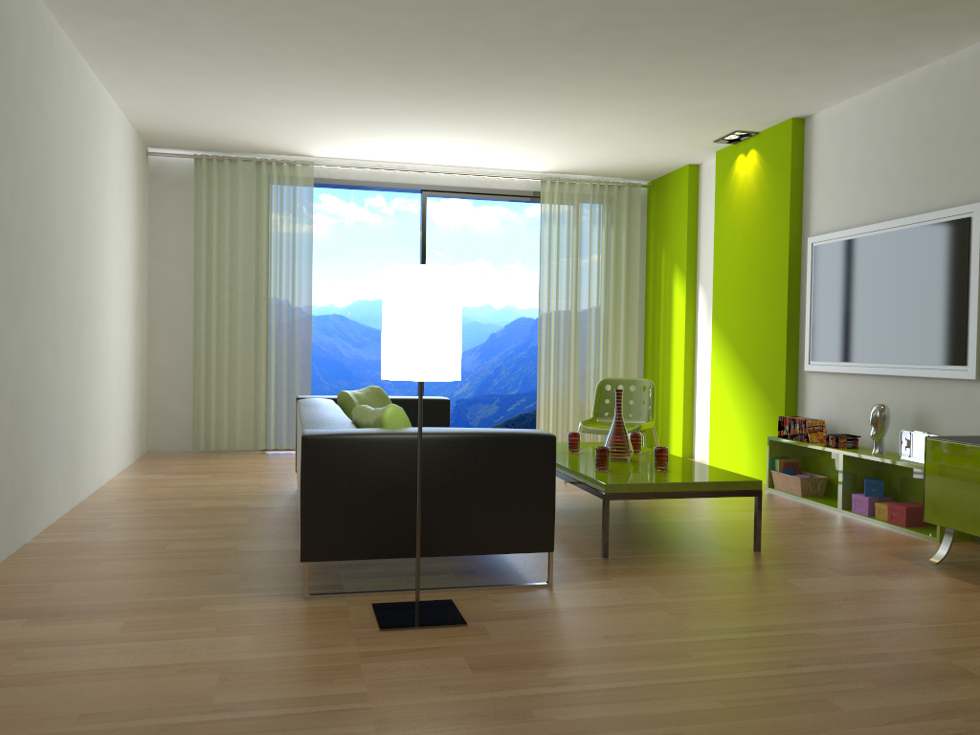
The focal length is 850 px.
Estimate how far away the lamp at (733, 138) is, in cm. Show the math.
Opposite edges: (713, 142), (758, 133)
True size ≈ 35.2 cm
Size in the image = √((758 − 713)² + (142 − 133)²) = 46 px
Distance from the camera = focal length × true size ÷ size in the image = 850 × 35.2 ÷ 46 = 650.4 cm
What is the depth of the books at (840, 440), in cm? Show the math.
Opposite edges: (826, 439), (858, 442)
True size ≈ 20.3 cm
Size in the image = √((858 − 826)² + (442 − 439)²) = 32 px
Distance from the camera = focal length × true size ÷ size in the image = 850 × 20.3 ÷ 32 = 539.2 cm
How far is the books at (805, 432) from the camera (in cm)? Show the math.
Opposite edges: (777, 426), (826, 432)
True size ≈ 32.8 cm
Size in the image = √((826 − 777)² + (432 − 426)²) = 49 px
Distance from the camera = focal length × true size ÷ size in the image = 850 × 32.8 ÷ 49 = 569.0 cm
